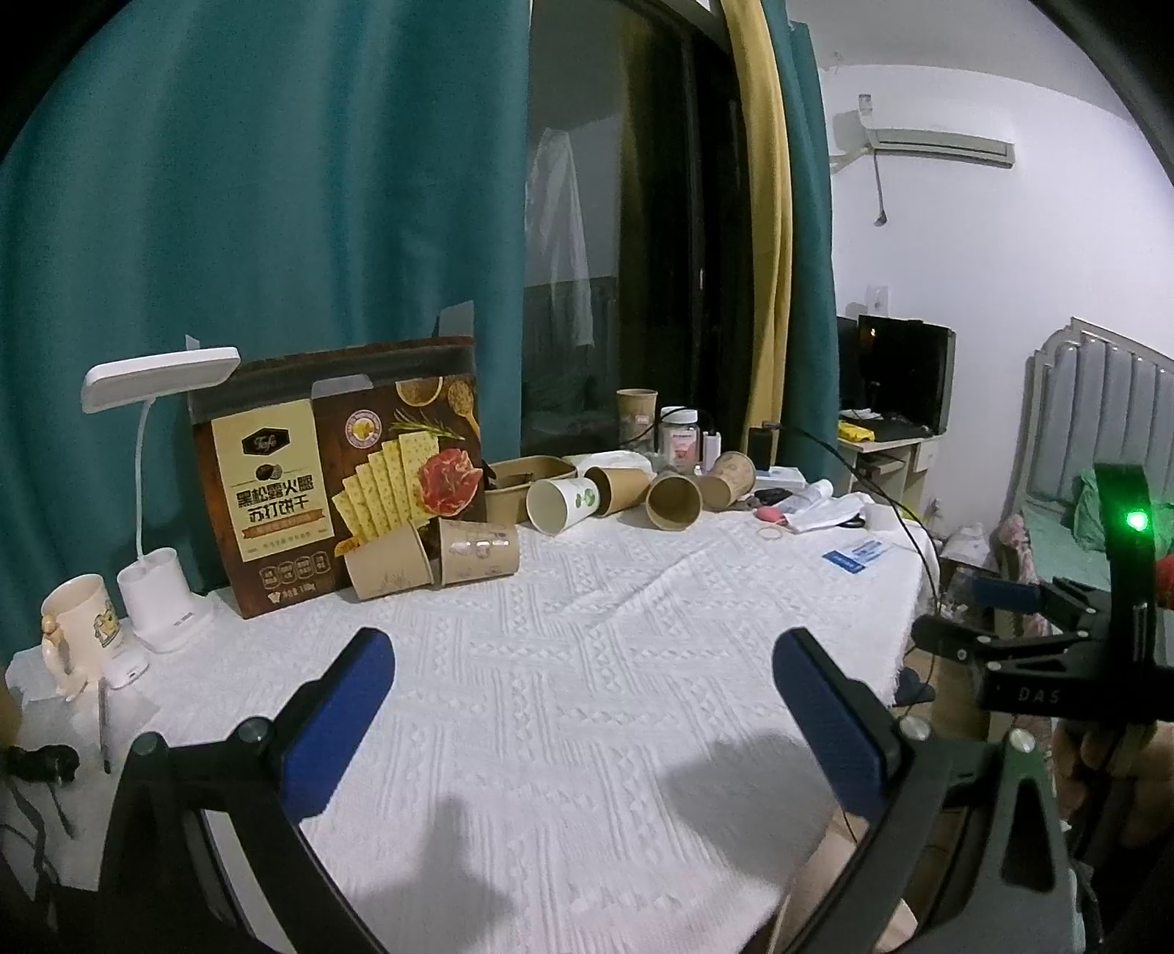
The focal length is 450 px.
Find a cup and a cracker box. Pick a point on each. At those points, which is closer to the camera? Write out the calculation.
Cup: pixel (556, 505), depth ≈ 57.8 cm
Cracker box: pixel (323, 452), depth ≈ 40.9 cm
Depths: 40.9 < 57.8
Answer: cracker box
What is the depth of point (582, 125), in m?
1.234
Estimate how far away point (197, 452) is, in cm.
31.7
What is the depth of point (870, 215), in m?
1.549
